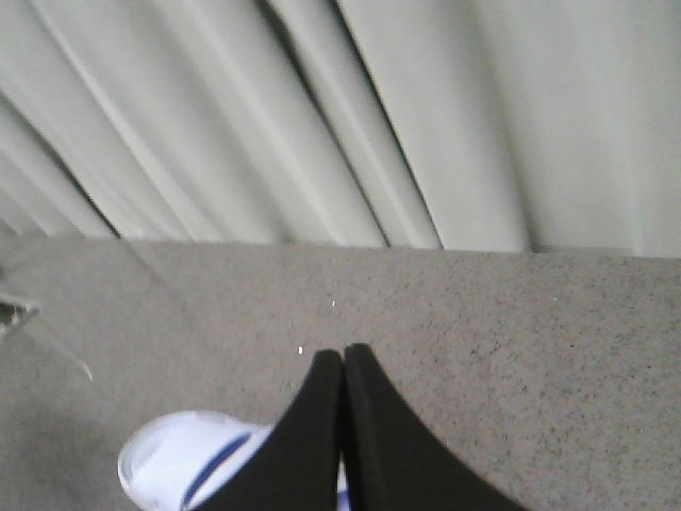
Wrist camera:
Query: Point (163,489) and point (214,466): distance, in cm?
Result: 5.7 cm.
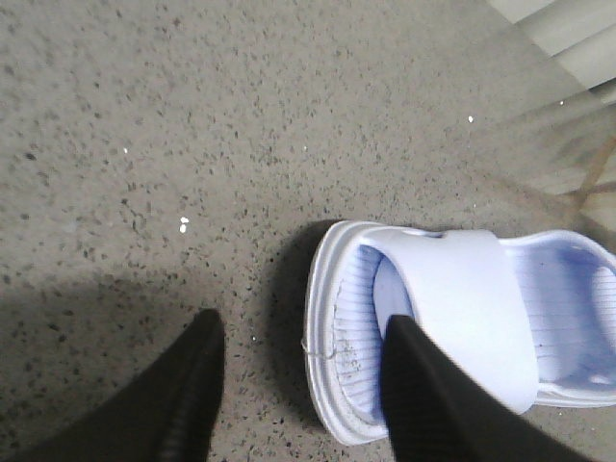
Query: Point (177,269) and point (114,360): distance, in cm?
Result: 3.8 cm.
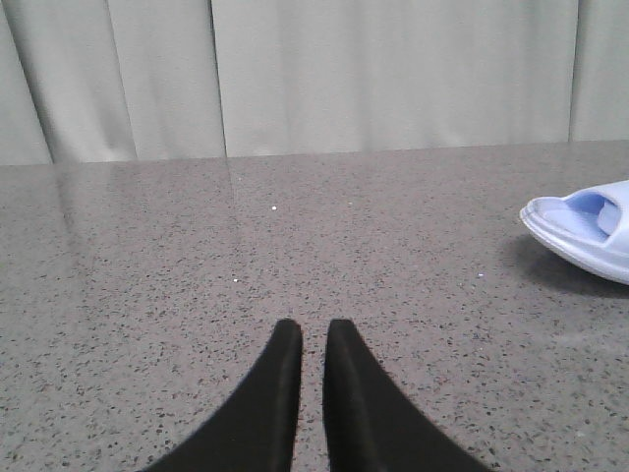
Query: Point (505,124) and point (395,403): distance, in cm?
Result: 59.6 cm.
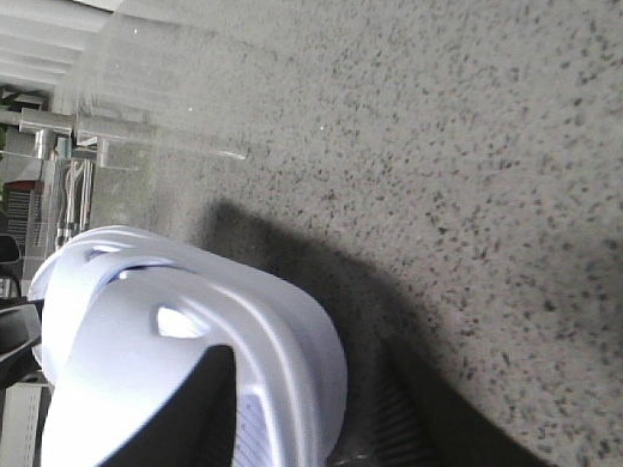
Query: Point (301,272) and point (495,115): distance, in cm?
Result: 13.0 cm.
